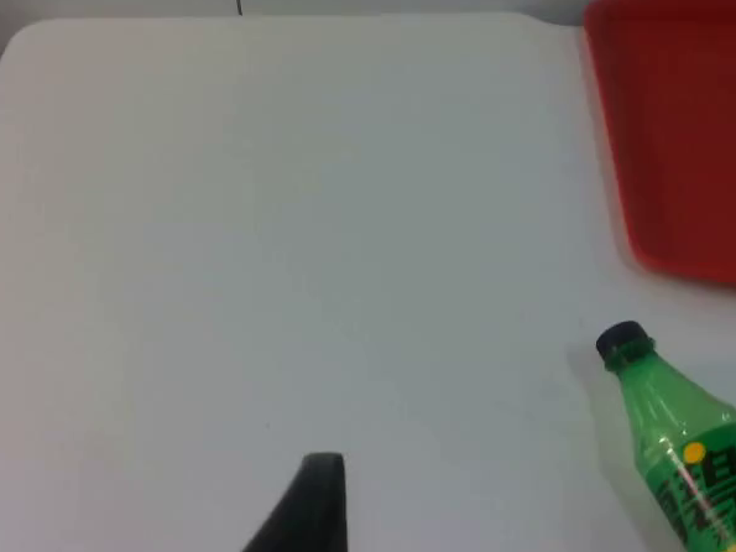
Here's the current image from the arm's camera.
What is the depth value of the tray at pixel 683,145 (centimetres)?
Looks like 60.7 centimetres.
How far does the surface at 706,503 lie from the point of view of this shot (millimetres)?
The depth is 360 millimetres.
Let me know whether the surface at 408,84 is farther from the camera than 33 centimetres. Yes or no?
yes
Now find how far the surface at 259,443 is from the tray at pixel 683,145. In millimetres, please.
It comes to 409 millimetres.
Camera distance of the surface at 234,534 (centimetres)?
I'd say 39.6 centimetres.
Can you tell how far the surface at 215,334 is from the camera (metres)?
Somewhere near 0.481 metres.
